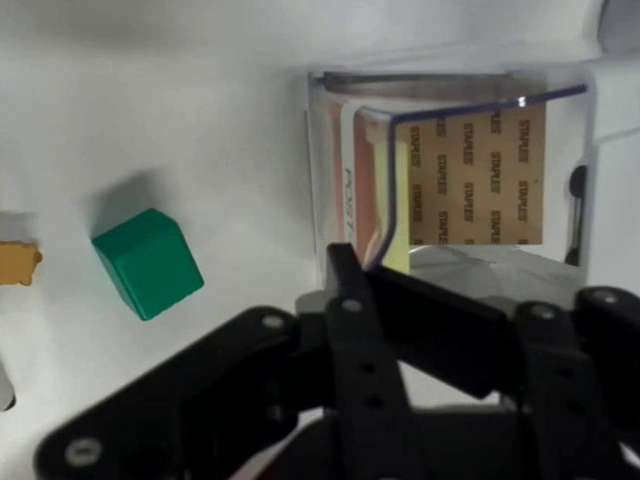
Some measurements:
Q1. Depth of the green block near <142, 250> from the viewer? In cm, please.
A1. 21.6 cm.

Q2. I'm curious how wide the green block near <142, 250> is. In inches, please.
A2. 1.2 in.

